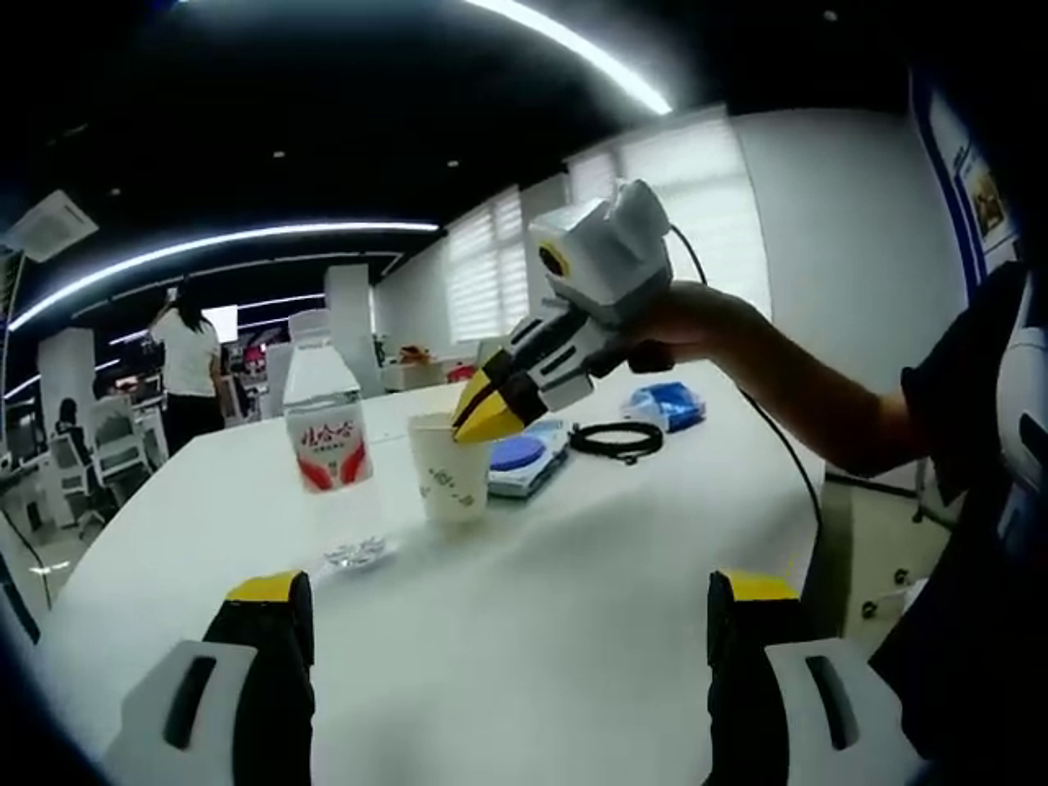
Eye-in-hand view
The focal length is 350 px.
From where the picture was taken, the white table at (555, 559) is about 21.9 centimeters away.
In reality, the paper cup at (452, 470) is 5.6 centimeters wide.
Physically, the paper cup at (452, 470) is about 9.2 centimeters in length.
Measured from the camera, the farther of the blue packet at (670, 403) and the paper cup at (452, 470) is the blue packet.
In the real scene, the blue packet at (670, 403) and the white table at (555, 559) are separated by 38.1 centimeters, point to point.
